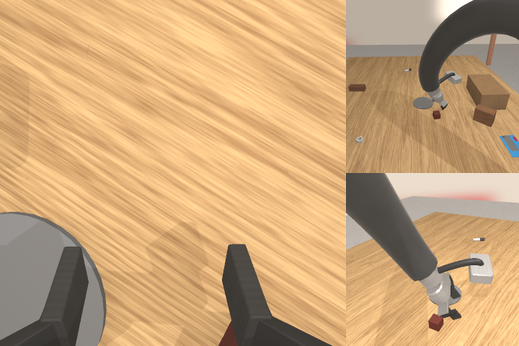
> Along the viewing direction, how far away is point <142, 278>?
Approximately 137 millimetres.
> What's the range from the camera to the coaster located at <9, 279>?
Approximately 140 millimetres.
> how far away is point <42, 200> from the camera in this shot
Approximately 139 millimetres.
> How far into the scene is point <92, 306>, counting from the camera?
Approximately 137 millimetres.
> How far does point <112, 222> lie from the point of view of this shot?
Approximately 136 millimetres.
